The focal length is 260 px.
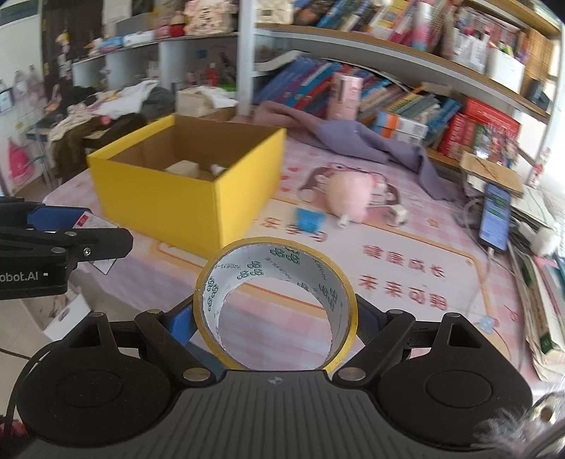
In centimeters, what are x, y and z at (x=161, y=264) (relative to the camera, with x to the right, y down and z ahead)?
(-14.9, 4.0, 32.7)

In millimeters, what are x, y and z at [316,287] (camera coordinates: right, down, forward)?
(25, 31, 151)

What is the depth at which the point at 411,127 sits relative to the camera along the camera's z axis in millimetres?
628

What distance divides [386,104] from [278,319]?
0.71m

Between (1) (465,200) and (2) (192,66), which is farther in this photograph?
(2) (192,66)

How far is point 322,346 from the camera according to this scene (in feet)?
0.86

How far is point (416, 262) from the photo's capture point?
363 millimetres

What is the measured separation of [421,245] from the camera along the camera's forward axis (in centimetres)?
39.5

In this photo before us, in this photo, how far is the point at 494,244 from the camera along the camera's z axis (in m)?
0.38

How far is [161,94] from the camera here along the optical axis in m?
0.79

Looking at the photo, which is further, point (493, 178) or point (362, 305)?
point (493, 178)

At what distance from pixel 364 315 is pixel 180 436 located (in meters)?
0.10

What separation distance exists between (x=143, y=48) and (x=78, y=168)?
31.75 inches

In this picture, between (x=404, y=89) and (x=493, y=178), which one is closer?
(x=493, y=178)

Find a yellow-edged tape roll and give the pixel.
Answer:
[277, 304]

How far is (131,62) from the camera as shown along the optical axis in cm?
100.5

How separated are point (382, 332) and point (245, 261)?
9.0 centimetres

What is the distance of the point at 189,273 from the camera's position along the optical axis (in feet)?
1.05
